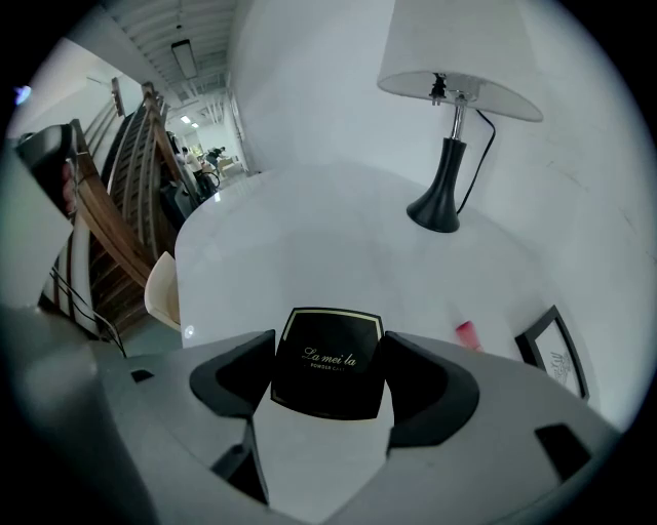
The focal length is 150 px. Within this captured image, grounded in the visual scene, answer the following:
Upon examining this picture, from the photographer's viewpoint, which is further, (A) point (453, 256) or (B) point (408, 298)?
(A) point (453, 256)

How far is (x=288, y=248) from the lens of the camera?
8.68 inches

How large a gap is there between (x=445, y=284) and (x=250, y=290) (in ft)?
0.766

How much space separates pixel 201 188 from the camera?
104.66 inches

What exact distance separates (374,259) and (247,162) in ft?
12.388

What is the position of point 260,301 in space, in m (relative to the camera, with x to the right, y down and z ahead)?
(-0.076, 0.050, 0.164)

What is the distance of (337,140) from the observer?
514mm

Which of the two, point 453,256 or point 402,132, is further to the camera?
point 402,132

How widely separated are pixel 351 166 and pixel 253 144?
2100mm

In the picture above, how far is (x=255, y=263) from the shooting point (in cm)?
20.7

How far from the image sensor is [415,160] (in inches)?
12.67

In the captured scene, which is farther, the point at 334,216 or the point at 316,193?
the point at 316,193

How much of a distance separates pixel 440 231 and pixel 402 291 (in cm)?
14.0

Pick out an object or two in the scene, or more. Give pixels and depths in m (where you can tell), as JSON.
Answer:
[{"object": "lipstick", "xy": [467, 331]}, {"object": "black square makeup compact", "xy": [329, 364], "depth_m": 0.089}]

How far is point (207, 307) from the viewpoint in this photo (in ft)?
0.532

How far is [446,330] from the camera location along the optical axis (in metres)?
0.122

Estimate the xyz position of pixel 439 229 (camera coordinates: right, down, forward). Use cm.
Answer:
(18.1, -4.6, 21.4)

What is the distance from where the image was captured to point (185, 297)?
0.173 meters
